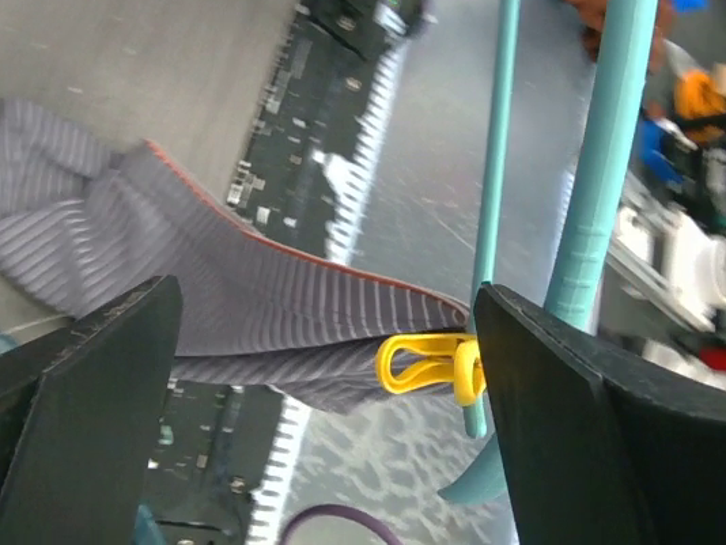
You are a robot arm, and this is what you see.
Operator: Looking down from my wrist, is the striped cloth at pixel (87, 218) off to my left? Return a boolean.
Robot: True
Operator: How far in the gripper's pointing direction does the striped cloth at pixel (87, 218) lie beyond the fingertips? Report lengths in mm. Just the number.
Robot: 153
